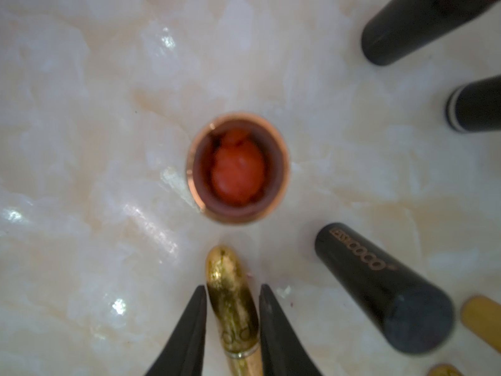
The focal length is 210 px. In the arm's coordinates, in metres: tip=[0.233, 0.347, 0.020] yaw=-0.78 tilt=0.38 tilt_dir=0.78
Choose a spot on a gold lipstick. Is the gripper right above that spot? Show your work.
Gold lipstick: pixel (233, 302)
Going straight down, the gripper lands at: (233, 300)
Offset right in the image ≈ -0.001 m
Offset up in the image ≈ 0.005 m
Image right, in the arm's axes = (cos(yaw), sin(yaw)) = (cos(-0.78), sin(-0.78)) = (0.711, -0.703)
Image up, in the arm's axes = (-sin(yaw), cos(yaw)) = (0.703, 0.711)
Move = offset right × image right + offset up × image up = -0.001 × (0.711, -0.703) + 0.005 × (0.703, 0.711) = (0.003, 0.004) m
Target = tip + move = (0.233, 0.347) + (0.003, 0.004) = (0.236, 0.351) m
Length of the move = √(0.003² + 0.004²) = 0.005 m
Lined up (within 0.02 m)? 0.005 < 0.02, so yes
